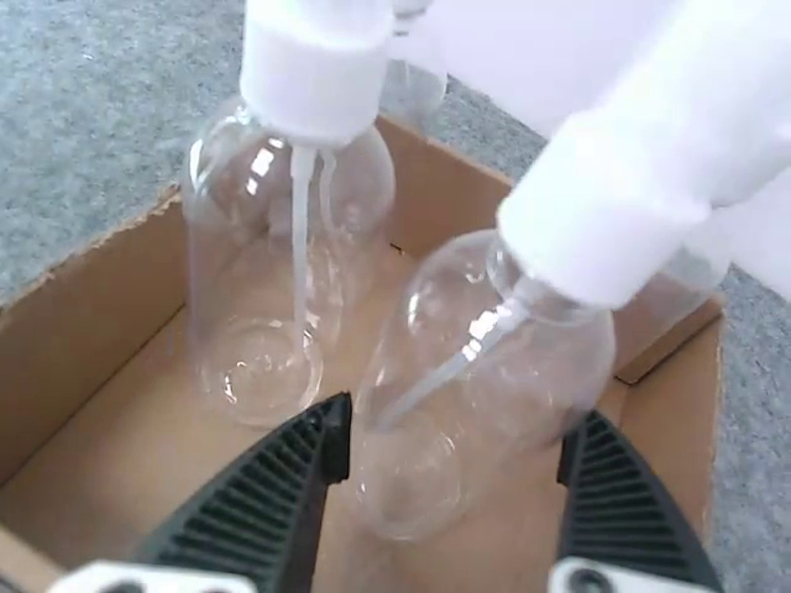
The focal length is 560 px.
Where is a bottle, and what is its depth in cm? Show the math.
Position in the image: (289, 185)
Endpoints: (184, 213), (388, 213)
Apparent span = 388 - 184 = 204 px
Actual span ~ 4.1 cm
Distance from the camera = focal length * actual span / apparent span = 560 * 4.1 / 204 = 11.3 cm
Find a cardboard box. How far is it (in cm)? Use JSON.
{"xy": [108, 435], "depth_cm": 15.6}
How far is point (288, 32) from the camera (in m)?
0.08
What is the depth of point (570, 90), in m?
0.29
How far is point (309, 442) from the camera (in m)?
0.10
